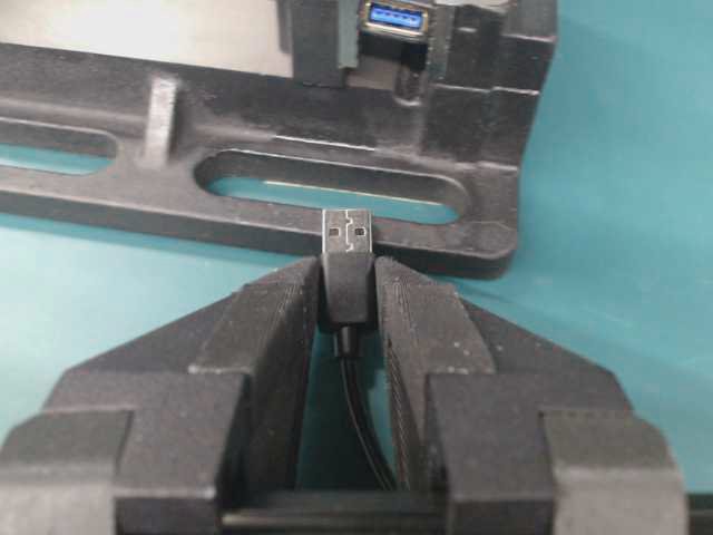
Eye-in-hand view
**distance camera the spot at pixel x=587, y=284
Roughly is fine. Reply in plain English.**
Looking through the camera, the spot at pixel x=587, y=284 is about 19 cm away.

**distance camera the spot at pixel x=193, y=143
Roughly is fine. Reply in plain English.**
Looking through the camera, the spot at pixel x=193, y=143 is about 20 cm away.

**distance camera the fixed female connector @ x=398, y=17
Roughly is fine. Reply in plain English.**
Looking through the camera, the fixed female connector @ x=398, y=17 is about 17 cm away.

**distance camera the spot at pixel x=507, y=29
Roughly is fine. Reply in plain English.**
Looking through the camera, the spot at pixel x=507, y=29 is about 18 cm away.

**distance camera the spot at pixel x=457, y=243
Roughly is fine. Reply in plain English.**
Looking through the camera, the spot at pixel x=457, y=243 is about 19 cm away.

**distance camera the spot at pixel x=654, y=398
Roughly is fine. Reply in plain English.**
Looking through the camera, the spot at pixel x=654, y=398 is about 17 cm away.

